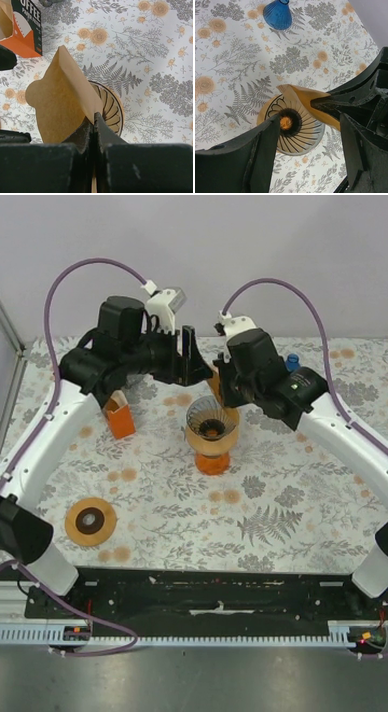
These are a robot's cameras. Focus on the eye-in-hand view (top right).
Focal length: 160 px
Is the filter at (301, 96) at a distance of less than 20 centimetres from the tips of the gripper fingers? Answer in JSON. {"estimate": true}
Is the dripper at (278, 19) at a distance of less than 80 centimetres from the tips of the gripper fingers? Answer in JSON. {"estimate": true}
